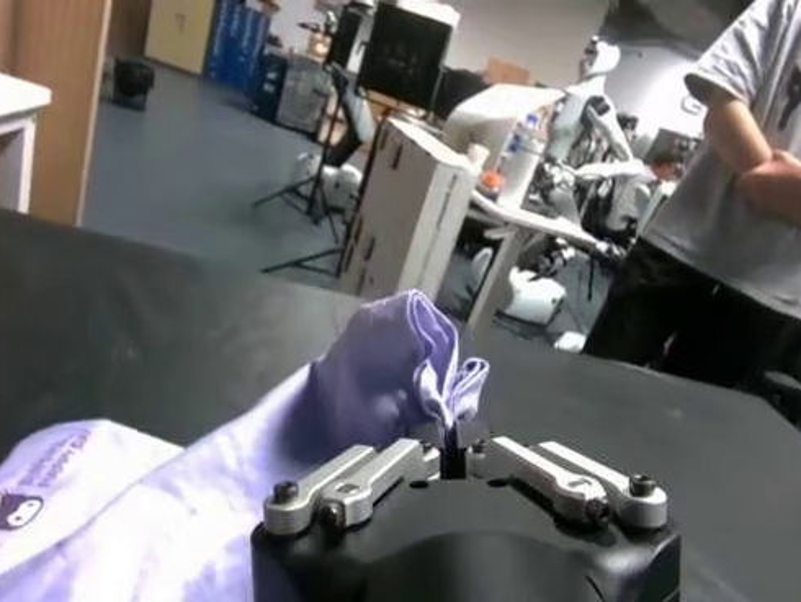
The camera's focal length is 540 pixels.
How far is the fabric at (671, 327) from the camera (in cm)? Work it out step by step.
Physical span ≈ 36.6 cm
Opposite edges: (609, 294), (757, 373)
Span in pixels = sqrt((757 - 609)^2 + (373 - 294)^2) = 168 px
Distance from the camera = focal length * physical span / span in pixels = 540 * 36.6 / 168 = 117.6 cm
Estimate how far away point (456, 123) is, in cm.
274.4
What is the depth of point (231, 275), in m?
0.55
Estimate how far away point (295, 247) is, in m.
2.90
